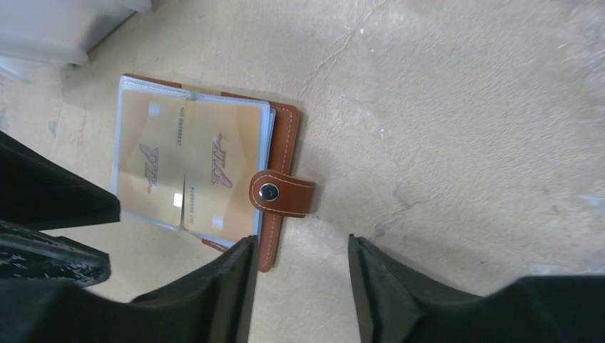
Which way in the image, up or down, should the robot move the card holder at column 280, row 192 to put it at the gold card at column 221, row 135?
up
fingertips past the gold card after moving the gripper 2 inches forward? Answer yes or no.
no
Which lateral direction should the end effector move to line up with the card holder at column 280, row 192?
left
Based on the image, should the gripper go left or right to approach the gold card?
left
